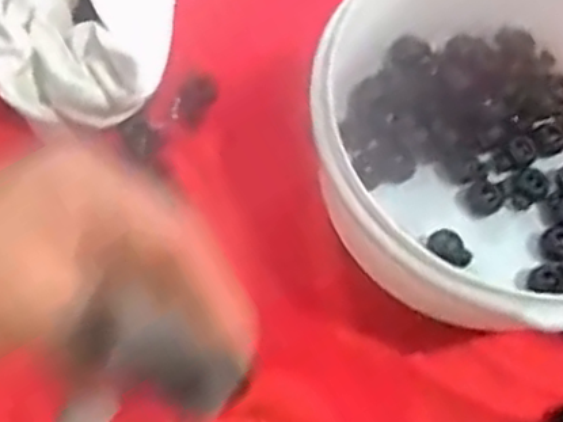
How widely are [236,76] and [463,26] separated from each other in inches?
4.36

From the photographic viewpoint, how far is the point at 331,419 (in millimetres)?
361

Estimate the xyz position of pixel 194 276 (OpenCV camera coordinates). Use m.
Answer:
(-0.025, 0.019, 0.250)

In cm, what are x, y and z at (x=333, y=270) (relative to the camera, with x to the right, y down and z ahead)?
(2.2, 2.6, 38.0)

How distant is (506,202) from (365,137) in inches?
2.76

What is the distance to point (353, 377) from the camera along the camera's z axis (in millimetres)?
366

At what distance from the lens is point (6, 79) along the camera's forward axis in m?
0.365

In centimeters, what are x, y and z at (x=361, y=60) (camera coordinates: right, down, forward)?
(3.7, -7.0, 39.7)

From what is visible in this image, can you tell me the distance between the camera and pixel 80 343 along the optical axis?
0.741 feet

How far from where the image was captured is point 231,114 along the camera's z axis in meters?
0.401

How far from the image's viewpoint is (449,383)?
367 millimetres

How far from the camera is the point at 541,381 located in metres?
0.371

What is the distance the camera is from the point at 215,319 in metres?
0.248

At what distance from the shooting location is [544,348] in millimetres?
376

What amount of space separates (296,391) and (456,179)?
0.122 metres

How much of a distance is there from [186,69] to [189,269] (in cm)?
17.3

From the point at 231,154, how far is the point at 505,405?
0.161 meters

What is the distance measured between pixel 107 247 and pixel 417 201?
0.621 ft
